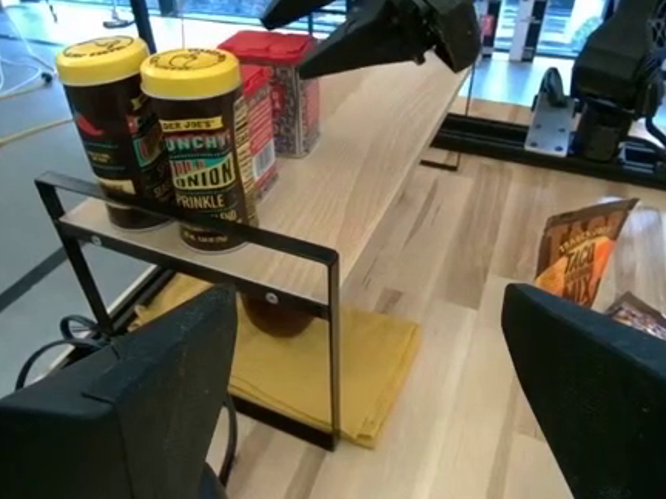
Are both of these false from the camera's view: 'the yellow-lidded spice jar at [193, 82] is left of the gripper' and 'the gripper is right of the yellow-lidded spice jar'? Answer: no
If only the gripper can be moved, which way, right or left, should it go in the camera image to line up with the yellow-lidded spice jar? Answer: left
